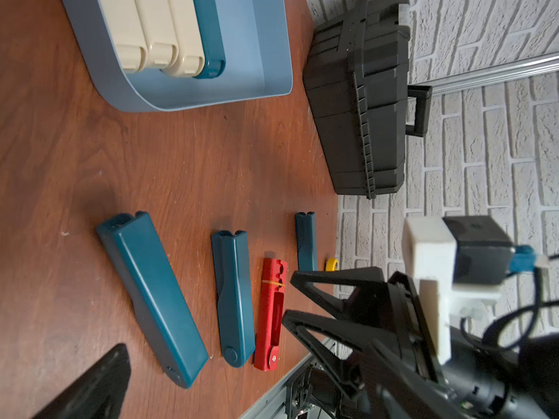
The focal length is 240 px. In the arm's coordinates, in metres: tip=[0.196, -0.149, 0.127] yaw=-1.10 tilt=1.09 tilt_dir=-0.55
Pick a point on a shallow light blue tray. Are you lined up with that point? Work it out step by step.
Shallow light blue tray: pixel (252, 18)
Spot straight below the gripper: (92, 294)
Error right in the picture ~ 0.192 m
Error up in the picture ~ 0.296 m
Picture right, in the arm's axes = (cos(yaw), sin(yaw)) = (cos(-1.10), sin(-1.10)) = (0.454, -0.891)
Picture up, in the arm's axes = (-sin(yaw), cos(yaw)) = (0.891, 0.454)
Move = error right * picture right + error up * picture up = 0.192 * (0.454, -0.891) + 0.296 * (0.891, 0.454) = (0.351, -0.037) m
Target = tip + move = (0.196, -0.149) + (0.351, -0.037) = (0.547, -0.186) m
Distance to move = sqrt(0.351**2 + (-0.037)**2) = 0.353 m
Lined up (within 0.02 m)? 0.353 >= 0.02, so no
